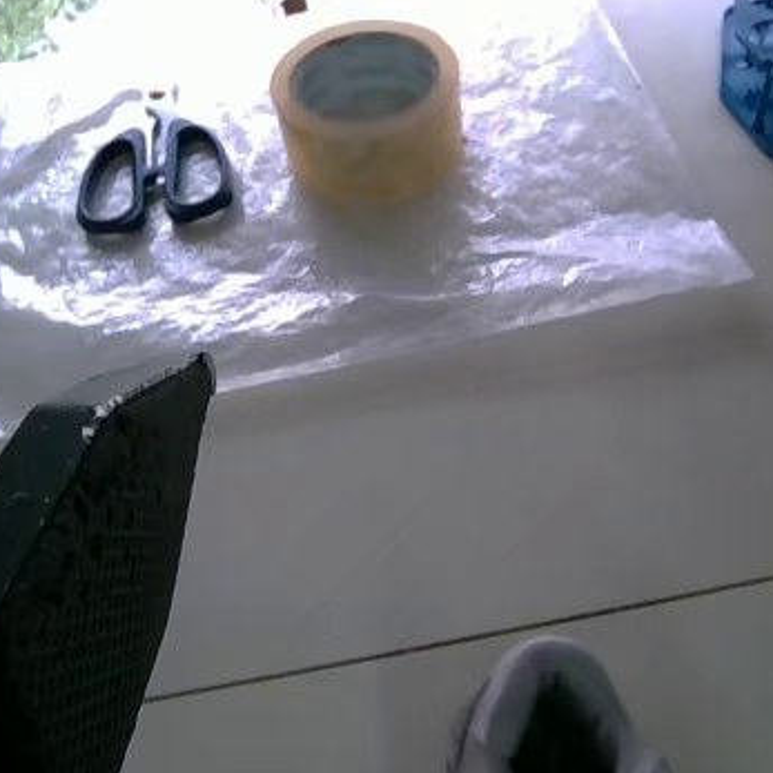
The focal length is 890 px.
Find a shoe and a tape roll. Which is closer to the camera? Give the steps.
Shoe: pixel (551, 769), depth ≈ 23.9 cm
Tape roll: pixel (368, 90), depth ≈ 46.5 cm
Comparison: 23.9 < 46.5
Answer: shoe
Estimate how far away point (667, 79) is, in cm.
50.8
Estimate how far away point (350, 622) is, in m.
0.320
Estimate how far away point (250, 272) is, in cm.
43.1
